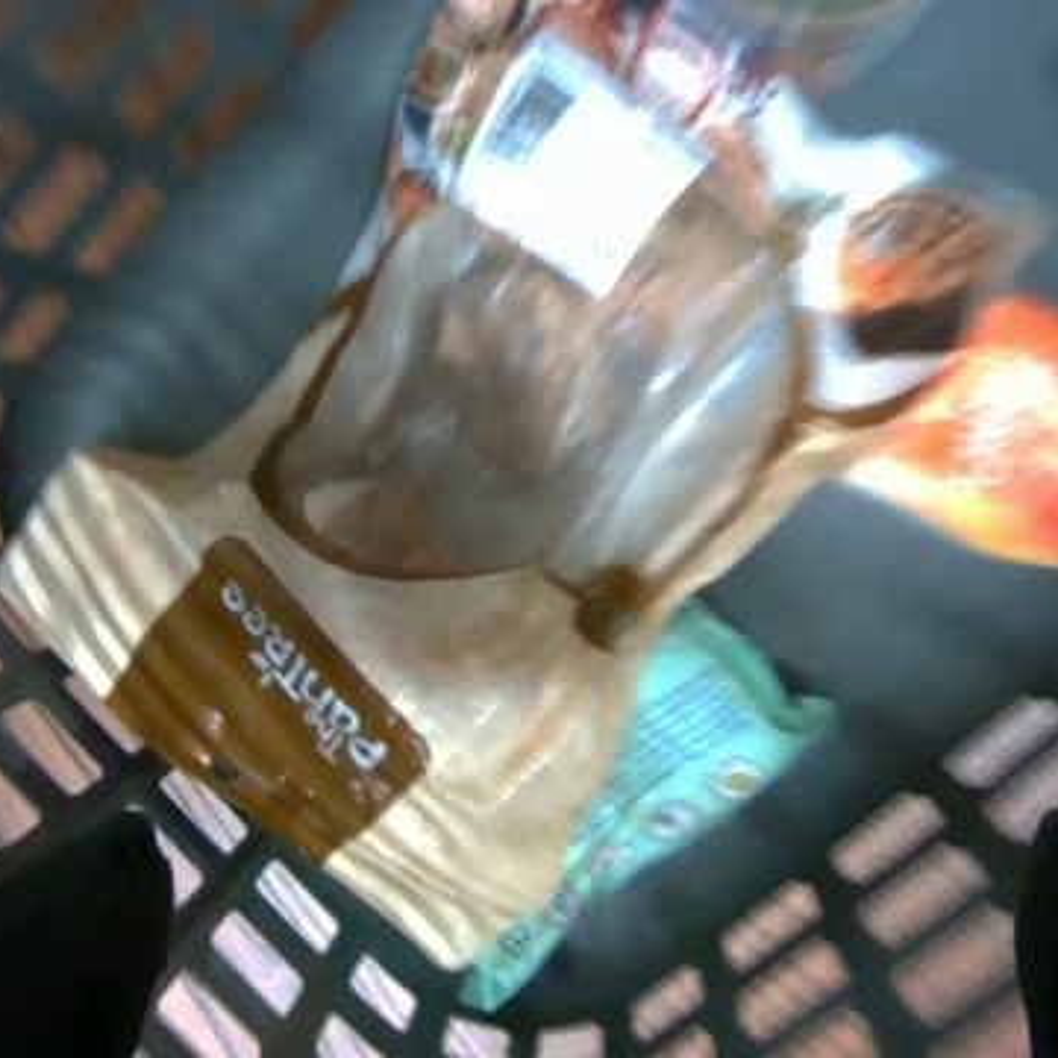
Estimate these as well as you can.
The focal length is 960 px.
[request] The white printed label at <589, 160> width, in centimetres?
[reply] ~4.4 centimetres
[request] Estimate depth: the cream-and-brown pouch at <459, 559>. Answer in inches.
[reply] ~8.7 inches
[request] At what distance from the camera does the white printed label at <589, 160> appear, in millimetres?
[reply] ~207 millimetres
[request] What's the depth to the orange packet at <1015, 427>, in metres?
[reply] ~0.213 metres
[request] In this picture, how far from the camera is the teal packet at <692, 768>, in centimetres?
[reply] ~23.4 centimetres
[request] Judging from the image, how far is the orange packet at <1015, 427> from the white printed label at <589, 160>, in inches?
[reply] ~4.4 inches
